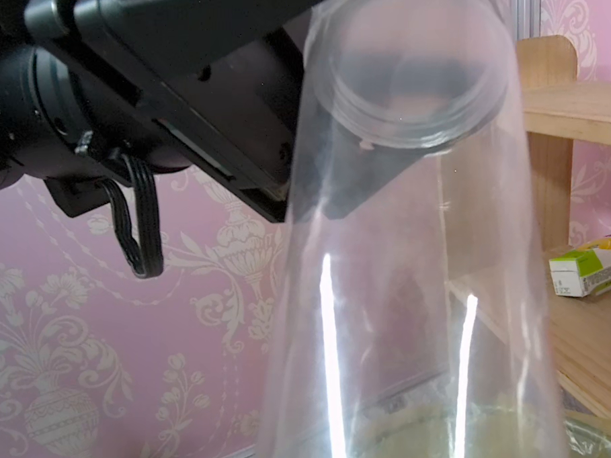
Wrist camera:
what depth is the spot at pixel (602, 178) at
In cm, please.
Roughly 60.2 cm.
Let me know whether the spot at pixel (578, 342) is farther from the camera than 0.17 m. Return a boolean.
True
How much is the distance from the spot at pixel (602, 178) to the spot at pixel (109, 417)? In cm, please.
Roughly 78.4 cm.
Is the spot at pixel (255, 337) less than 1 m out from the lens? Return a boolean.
True
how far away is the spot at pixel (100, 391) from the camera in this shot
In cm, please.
Roughly 68.6 cm.
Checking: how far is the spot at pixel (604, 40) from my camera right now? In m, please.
Roughly 0.562 m.
